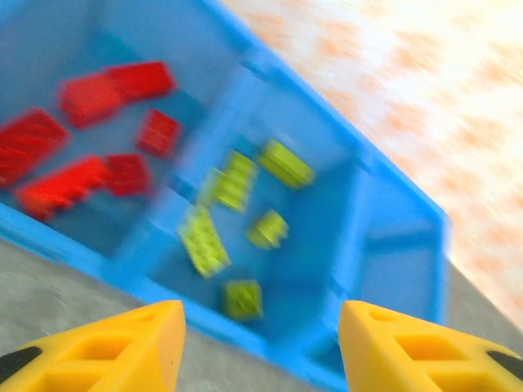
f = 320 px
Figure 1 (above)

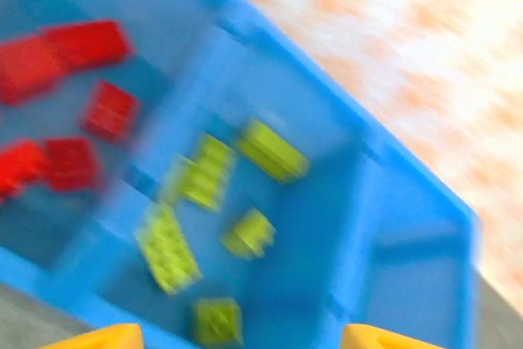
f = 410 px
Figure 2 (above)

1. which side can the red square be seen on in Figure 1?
Left.
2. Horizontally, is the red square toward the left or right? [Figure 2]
Left.
